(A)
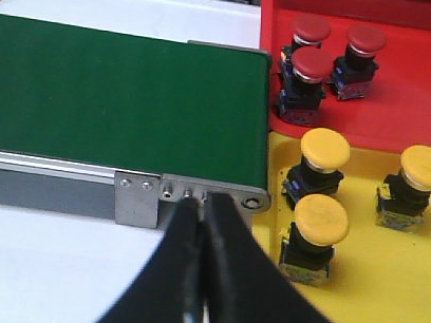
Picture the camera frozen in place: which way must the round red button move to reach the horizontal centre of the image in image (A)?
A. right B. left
B
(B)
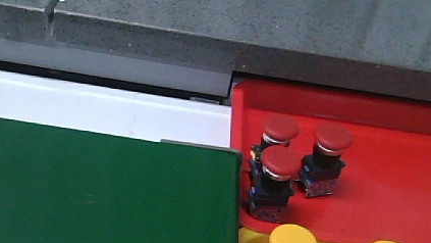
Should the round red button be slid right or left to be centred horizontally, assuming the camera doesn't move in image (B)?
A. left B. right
A
